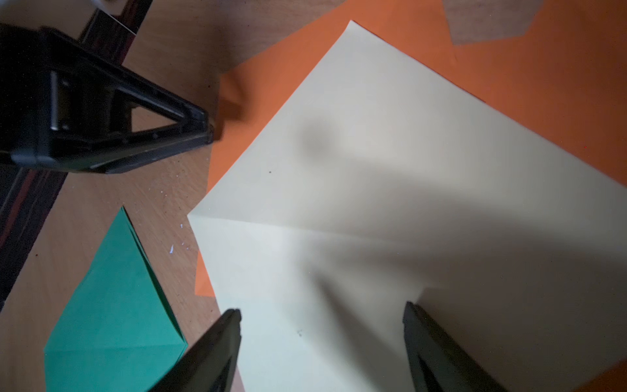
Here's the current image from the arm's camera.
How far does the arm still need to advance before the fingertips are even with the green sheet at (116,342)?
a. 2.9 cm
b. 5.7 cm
b
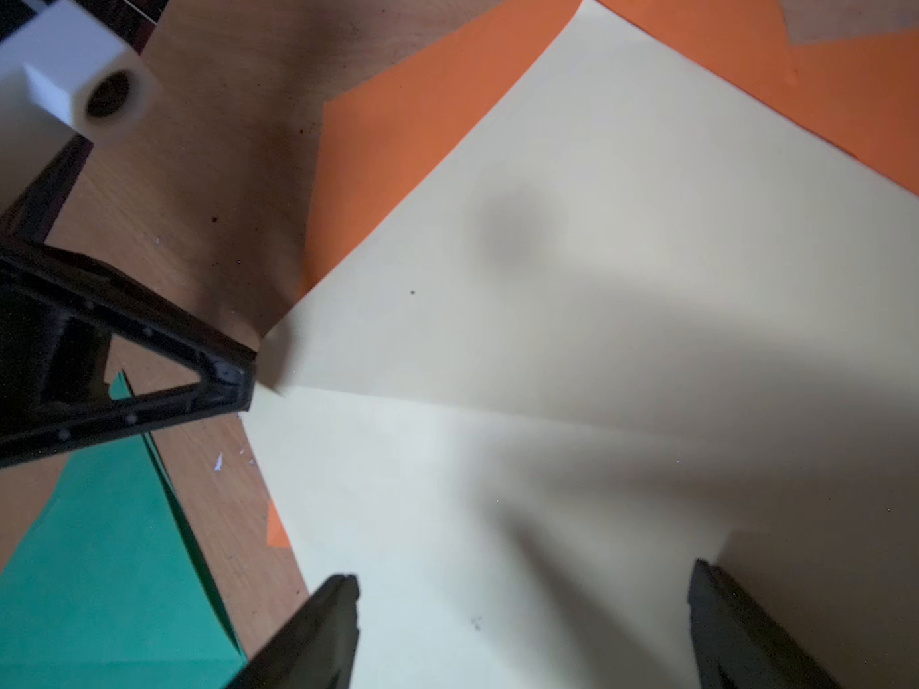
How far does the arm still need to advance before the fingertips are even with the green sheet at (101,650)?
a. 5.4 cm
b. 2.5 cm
a
